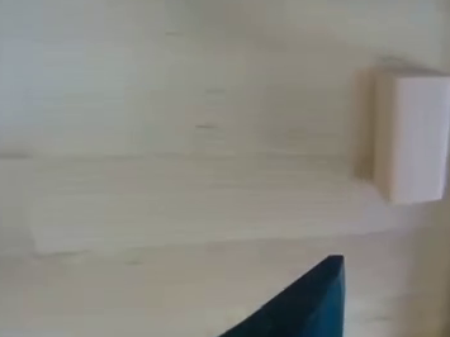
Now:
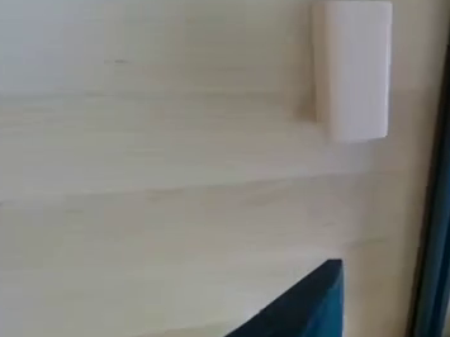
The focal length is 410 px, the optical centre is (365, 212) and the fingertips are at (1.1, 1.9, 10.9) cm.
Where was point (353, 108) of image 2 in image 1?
[412, 172]
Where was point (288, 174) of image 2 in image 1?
[343, 230]
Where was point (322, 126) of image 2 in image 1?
[379, 186]
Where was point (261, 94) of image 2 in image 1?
[325, 156]
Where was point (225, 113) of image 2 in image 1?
[290, 173]
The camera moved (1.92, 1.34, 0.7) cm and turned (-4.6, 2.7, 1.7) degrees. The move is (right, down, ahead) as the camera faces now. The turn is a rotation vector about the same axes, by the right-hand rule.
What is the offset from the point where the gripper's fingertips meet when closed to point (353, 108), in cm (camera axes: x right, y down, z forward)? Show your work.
Same point in image 1: (412, 172)
Lens distortion: small
Corrected for the turn = (412, 172) rotated by (4.6, -2.7, -1.7) degrees = (391, 138)
Shift in x = 391 - 353 = 38 px
Pixels from centre = 391 - 365 = 26 px
Depth = (focal length × move right - pixels from centre × move ahead) / shift = (410 × 1.92 - 26 × 0.7) / 38 = (787.2 - 18.2) / 38 = 769 / 38 = 20.2 cm
Right of the camera = (x - centre x) × depth / focal length = (353 - 365) × 20.2 / 410 = -0.6 cm
Down from the camera = (y - centre y) × depth / focal length = (108 - 212) × 20.2 / 410 = -5.1 cm
Offset = (right, down, depth) - fingertips = (-0.6, -5.1, 20.2) - (1.1, 1.9, 10.9) = (-1.7, -7.0, 9.3) cm
Between the fingers? no
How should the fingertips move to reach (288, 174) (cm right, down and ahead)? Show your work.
Same point in image 1: (343, 230)
Lens distortion: small
Corrected for the turn = (343, 230) rotated by (4.6, -2.7, -1.7) degrees = (324, 198)
Shift in x = 324 - 288 = 36 px
Pixels from centre = 324 - 365 = -41 px
Depth = (focal length × move right - pixels from centre × move ahead) / shift = (410 × 1.92 - (-41) × 0.7) / 36 = (787.2 - (-28.7)) / 36 = 815.9 / 36 = 22.7 cm
Right of the camera = (x - centre x) × depth / focal length = (288 - 365) × 22.7 / 410 = -4.3 cm
Down from the camera = (y - centre y) × depth / focal length = (174 - 212) × 22.7 / 410 = -2.1 cm
Offset = (right, down, depth) - fingertips = (-4.3, -2.1, 22.7) - (1.1, 1.9, 10.9) = (-5.4, -4.0, 11.8) cm
Between the fingers? no
